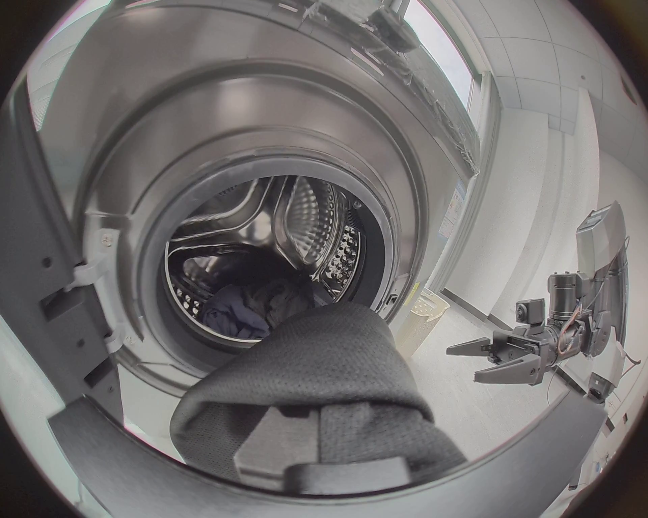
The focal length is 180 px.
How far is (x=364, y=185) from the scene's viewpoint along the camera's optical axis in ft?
0.594

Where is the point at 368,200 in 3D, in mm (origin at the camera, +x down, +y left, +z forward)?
(-66, -51, 191)

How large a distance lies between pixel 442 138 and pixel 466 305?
98.20 inches

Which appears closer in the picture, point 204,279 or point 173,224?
point 173,224

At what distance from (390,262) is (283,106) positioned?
23.8 cm

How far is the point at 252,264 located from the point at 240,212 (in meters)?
0.136

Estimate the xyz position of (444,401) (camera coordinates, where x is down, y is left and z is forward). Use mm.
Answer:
(683, -578, 586)

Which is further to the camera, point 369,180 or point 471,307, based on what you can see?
point 471,307

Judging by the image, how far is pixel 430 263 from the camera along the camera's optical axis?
32.5 cm

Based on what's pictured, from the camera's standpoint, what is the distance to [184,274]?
1.228 feet

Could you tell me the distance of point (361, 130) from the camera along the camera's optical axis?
0.150 meters

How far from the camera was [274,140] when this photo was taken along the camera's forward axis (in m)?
0.127

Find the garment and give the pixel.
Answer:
(317, 370)

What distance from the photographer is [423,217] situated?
0.818ft

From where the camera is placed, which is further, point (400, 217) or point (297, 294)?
point (297, 294)

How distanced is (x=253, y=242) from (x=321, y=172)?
331 mm

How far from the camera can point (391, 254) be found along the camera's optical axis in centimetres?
25.3

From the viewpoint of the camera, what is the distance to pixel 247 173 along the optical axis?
0.413 ft
